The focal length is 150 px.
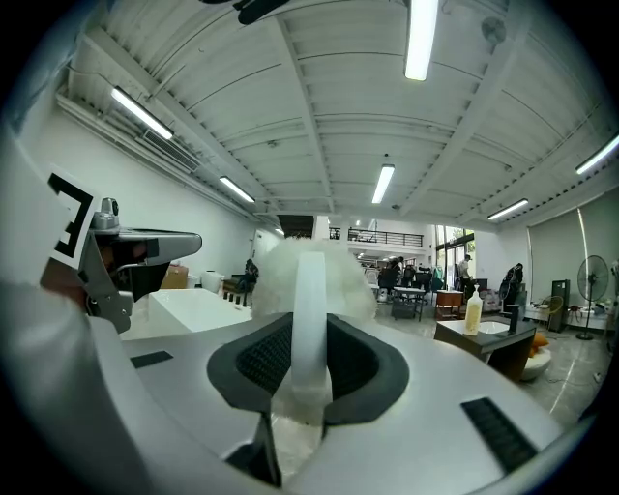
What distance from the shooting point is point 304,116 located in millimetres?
1414

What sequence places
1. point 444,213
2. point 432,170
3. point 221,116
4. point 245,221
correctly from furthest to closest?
1. point 245,221
2. point 444,213
3. point 432,170
4. point 221,116

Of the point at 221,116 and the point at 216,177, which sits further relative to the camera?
the point at 216,177

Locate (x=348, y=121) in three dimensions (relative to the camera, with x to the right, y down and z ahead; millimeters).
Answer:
(491, -1545, 1533)

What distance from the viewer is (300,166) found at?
2.659 m

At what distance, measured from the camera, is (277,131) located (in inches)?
72.74

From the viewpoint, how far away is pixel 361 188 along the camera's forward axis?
3090 millimetres

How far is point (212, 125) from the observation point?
1.651 meters

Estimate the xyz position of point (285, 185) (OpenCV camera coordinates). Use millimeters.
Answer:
(-597, -1402, 3445)

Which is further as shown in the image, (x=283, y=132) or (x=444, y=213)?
(x=444, y=213)

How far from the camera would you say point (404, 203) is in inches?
128.65

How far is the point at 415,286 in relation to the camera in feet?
12.565

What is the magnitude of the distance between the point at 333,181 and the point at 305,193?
3.263ft

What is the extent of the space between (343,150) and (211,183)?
3.682 m

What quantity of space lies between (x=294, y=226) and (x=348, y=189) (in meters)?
2.712

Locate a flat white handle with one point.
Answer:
[310,318]

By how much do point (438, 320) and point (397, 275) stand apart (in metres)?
1.709

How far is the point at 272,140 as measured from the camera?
2.030m
